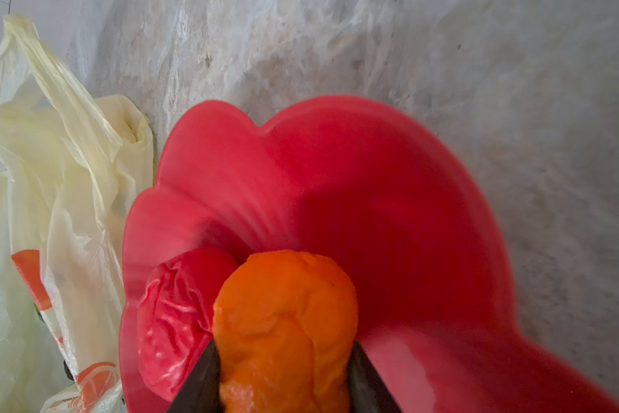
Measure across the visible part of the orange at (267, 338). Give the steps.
True size ≈ 4.1 cm
Endpoints: (214, 338), (354, 338)
Apparent size = 354 - 214 = 140 px
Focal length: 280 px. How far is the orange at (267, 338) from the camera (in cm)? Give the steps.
Distance from the camera = focal length × true size / apparent size = 280 × 4.1 / 140 = 8.2 cm
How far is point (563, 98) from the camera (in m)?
0.085
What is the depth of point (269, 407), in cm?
7.2
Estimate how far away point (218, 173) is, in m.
0.141
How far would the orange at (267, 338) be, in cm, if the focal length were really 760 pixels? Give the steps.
Distance from the camera = focal length × true size / apparent size = 760 × 4.1 / 140 = 22.3 cm
